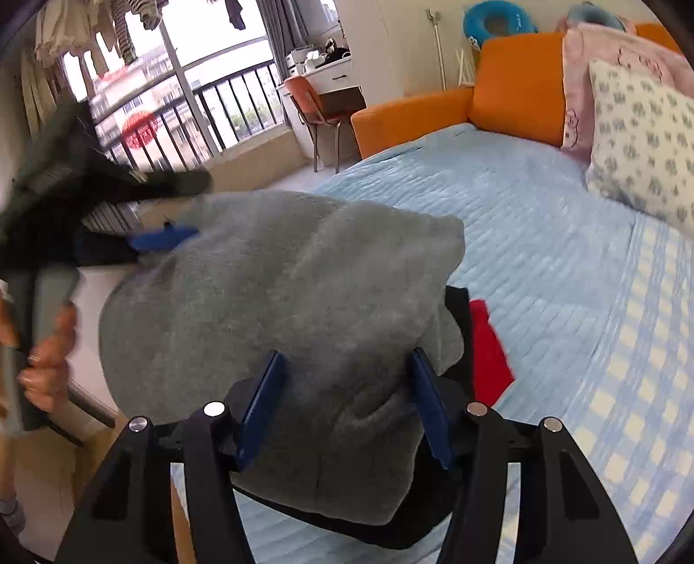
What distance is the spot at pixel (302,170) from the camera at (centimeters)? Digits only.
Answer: 226.8
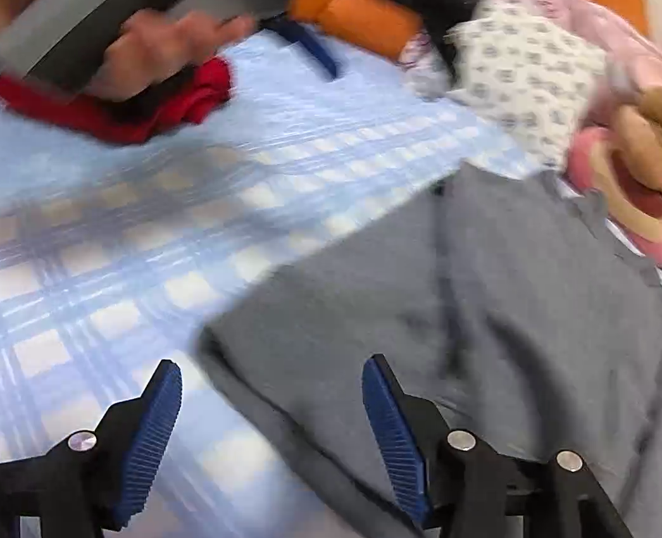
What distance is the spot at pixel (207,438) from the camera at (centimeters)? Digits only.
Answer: 16.9
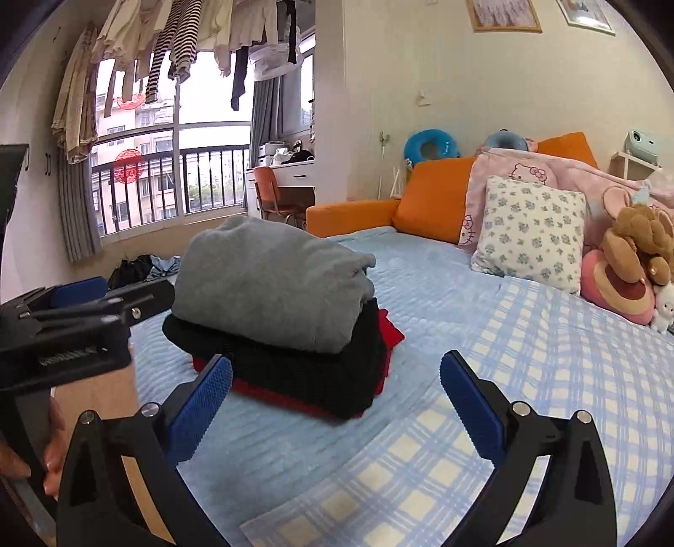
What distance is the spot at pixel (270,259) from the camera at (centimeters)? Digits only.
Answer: 27.2
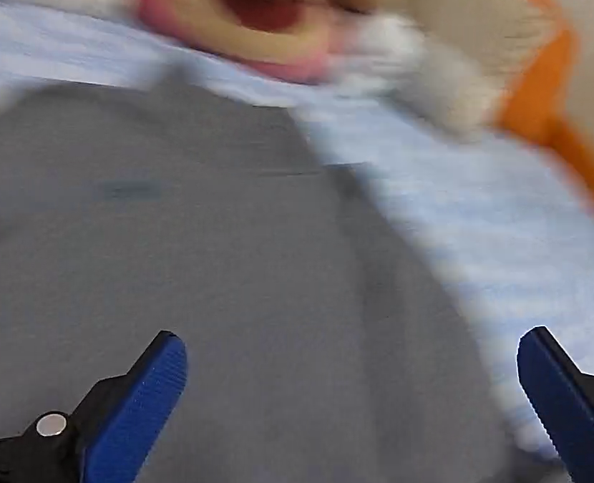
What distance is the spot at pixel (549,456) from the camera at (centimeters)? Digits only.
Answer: 31.4
